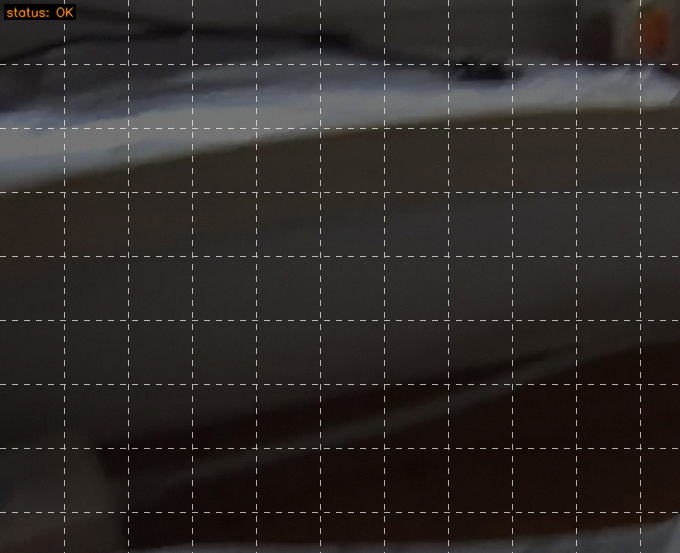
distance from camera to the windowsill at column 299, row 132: 0.22m
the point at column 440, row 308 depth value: 0.30m
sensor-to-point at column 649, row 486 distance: 0.24m
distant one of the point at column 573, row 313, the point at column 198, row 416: the point at column 573, row 313
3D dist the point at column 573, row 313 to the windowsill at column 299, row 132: 0.16m
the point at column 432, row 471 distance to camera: 0.25m
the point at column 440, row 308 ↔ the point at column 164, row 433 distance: 0.12m
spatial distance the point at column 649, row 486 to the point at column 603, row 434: 0.03m
